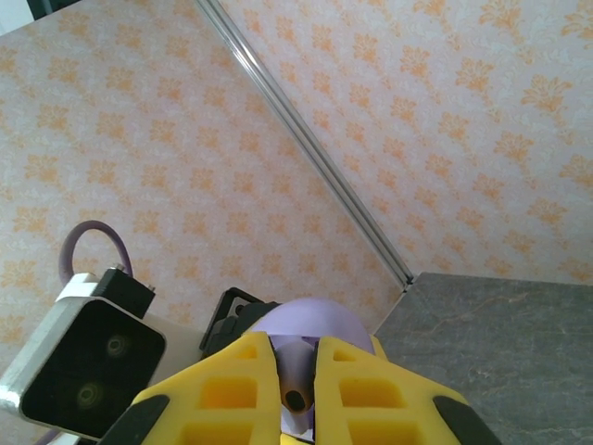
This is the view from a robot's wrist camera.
1. Estimate the distance between the camera and the surface at (575, 292). Tell me briefly.
Close to 608 millimetres.
2. Can you measure the surface at (575, 292) to the surface at (556, 298)? Tell me briefly.
About 30 millimetres, straight-line.
3. Does the surface at (556, 298) sit beyond the 1000 millimetres mark from the camera?
no
4. Please determine how far apart the surface at (516, 405) and the surface at (534, 422) are. Tell me briefly.
roughly 33 millimetres
